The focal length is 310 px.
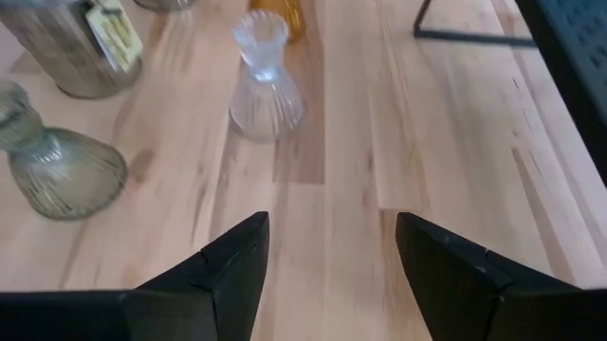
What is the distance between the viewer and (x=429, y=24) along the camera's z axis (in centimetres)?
37.6

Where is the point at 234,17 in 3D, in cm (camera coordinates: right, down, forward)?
(-8.5, -18.0, 35.5)

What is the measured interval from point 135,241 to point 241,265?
0.636 ft

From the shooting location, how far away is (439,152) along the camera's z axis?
0.286m

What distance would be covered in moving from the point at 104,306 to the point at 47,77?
1.185ft

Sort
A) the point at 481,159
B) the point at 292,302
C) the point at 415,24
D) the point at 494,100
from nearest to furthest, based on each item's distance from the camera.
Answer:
the point at 292,302 → the point at 481,159 → the point at 494,100 → the point at 415,24

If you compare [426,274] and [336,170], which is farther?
[336,170]

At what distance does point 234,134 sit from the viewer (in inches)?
10.92

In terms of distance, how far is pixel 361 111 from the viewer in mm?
302

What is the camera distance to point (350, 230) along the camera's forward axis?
0.243 metres

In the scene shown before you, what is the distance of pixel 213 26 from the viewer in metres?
0.345

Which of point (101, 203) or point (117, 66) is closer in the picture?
point (101, 203)

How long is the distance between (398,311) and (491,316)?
175 millimetres

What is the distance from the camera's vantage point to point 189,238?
23.1 cm

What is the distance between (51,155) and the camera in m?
0.200

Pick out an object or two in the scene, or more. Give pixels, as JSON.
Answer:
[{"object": "clear holder", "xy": [263, 80]}]

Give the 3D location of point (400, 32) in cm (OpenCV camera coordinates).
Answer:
(11.1, -16.7, 36.4)

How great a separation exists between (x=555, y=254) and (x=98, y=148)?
0.373 meters
